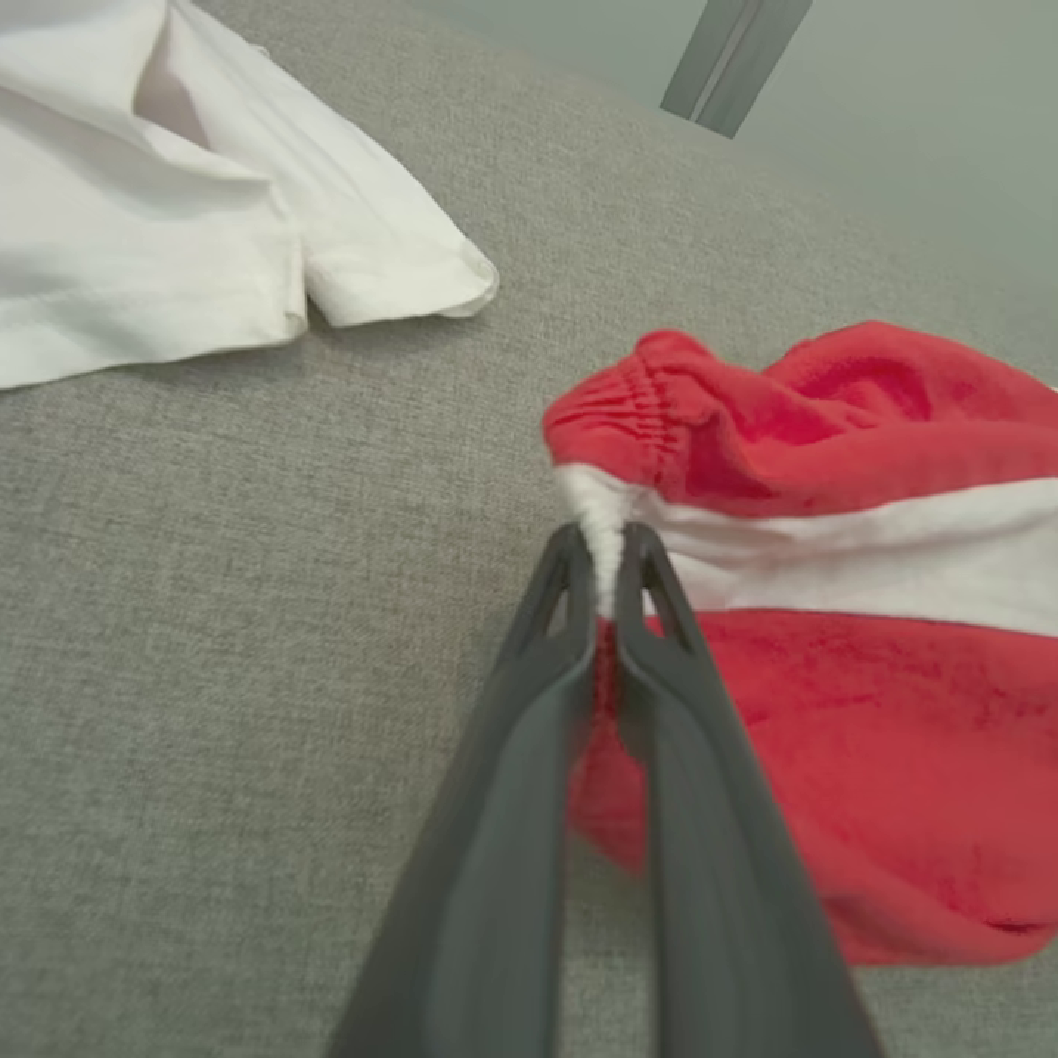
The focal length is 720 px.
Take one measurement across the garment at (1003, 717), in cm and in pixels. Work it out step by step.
True size ≈ 16.6 cm
Opposite edges: (941, 339), (1042, 946)
Size in the image = √((1042 - 941)² + (946 - 339)²) = 615 px
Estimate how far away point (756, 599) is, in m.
0.14
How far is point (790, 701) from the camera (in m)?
0.14
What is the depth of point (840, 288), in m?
0.30
